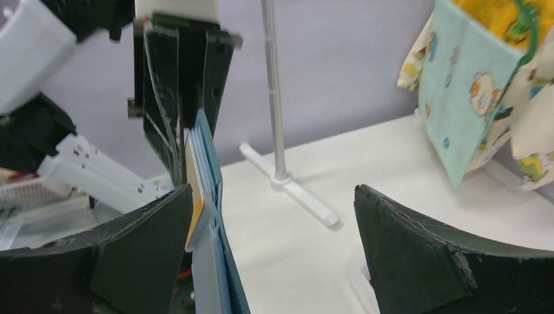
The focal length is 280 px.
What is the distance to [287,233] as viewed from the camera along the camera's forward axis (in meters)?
0.602

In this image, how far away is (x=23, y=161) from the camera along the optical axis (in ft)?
1.229

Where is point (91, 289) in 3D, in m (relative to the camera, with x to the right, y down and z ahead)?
(-0.045, 0.032, 0.068)

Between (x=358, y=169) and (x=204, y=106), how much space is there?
0.582 metres

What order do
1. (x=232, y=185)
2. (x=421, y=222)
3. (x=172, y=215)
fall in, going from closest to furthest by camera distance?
(x=421, y=222) → (x=172, y=215) → (x=232, y=185)

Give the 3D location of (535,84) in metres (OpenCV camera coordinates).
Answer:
(0.406, -0.115, 0.438)

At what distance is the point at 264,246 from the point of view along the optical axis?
58.5cm

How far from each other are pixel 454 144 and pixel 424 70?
0.829 feet

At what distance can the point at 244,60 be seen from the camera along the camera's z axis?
684mm

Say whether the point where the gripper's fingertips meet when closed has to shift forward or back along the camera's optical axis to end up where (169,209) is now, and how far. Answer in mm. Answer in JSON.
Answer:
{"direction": "back", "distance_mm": 34}

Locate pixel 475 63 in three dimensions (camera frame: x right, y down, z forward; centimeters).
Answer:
(35.5, -16.8, 49.7)

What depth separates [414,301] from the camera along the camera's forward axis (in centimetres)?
8.5

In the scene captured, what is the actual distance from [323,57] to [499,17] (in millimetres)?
363

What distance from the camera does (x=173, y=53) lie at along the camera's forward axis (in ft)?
0.639

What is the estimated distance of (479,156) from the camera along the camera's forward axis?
55.5 centimetres

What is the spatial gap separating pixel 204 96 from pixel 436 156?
2.309ft

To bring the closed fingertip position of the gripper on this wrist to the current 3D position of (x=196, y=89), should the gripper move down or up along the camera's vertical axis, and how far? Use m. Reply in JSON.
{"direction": "up", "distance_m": 0.070}

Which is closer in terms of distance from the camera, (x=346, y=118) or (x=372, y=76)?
(x=372, y=76)

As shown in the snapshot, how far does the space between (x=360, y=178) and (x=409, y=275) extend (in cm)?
63.9

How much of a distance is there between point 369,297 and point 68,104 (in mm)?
734

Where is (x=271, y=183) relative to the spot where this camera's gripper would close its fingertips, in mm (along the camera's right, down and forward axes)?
(-9, 47, 560)

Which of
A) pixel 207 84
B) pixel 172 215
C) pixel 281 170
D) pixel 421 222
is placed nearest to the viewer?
pixel 421 222

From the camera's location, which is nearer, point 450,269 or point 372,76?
point 450,269

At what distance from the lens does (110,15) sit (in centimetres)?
25.8

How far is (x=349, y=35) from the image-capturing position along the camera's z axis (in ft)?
2.365

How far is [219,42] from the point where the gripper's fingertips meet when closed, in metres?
0.121
